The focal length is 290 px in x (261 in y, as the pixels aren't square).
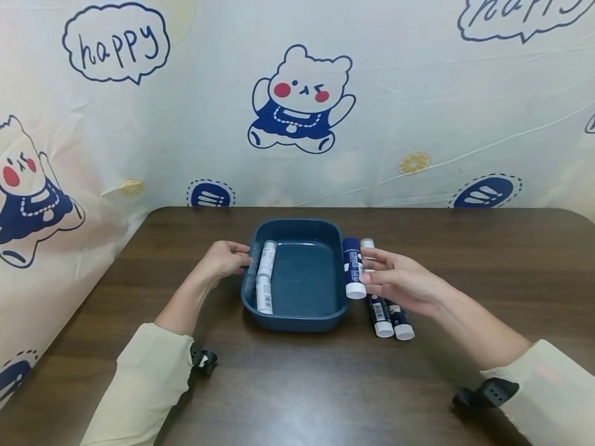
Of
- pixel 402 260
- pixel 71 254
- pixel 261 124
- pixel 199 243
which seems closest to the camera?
pixel 402 260

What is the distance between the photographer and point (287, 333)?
1.480ft

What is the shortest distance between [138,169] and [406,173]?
58.0 centimetres

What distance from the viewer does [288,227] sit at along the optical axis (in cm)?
58.9

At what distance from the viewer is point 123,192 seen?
602mm

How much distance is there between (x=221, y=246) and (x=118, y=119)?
0.340m

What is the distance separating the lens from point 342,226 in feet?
2.324

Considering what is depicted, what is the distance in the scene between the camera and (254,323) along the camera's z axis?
0.462m

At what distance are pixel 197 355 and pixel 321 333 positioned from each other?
0.189 m

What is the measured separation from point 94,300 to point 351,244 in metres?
0.459

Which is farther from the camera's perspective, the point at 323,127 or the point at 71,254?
the point at 323,127

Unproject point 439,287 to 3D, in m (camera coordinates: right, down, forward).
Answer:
(0.166, 0.084, 0.360)

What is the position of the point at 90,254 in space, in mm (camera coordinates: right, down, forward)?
(-378, 64, 502)

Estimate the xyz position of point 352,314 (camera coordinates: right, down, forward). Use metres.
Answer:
(0.088, 0.164, 0.480)

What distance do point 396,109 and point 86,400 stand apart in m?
0.676

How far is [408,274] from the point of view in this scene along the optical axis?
0.372m

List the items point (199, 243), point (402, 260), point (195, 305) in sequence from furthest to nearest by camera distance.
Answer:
1. point (199, 243)
2. point (402, 260)
3. point (195, 305)

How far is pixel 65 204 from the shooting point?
1.411ft

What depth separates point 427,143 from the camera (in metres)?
0.600

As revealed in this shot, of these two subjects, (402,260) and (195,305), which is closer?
(195,305)

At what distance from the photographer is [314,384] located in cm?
38.3

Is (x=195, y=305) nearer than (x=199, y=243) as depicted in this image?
Yes

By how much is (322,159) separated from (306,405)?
0.484 meters
